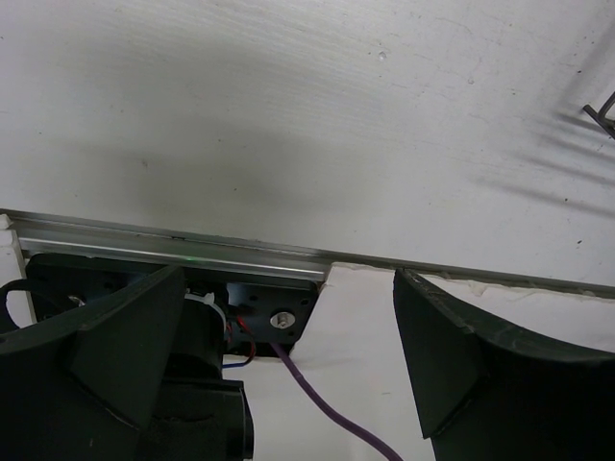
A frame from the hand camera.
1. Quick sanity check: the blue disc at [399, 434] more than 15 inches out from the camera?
I don't see any blue disc in this image.
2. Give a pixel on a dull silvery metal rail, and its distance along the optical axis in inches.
[145, 245], 9.8 inches
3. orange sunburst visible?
nope
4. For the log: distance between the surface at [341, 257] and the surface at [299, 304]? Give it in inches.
2.1 inches
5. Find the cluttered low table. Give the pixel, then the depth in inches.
This photo doesn't show any cluttered low table.
